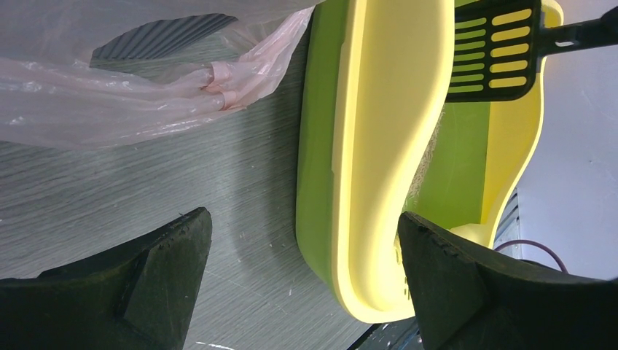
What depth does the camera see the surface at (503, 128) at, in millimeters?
about 392 mm
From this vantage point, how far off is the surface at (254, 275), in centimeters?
about 29.7 cm
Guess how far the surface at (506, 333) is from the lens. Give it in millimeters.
about 68 mm
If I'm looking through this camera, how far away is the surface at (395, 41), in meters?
about 0.225 m
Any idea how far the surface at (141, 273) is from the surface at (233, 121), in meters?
about 0.203 m
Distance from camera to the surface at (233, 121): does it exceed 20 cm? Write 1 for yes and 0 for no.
1
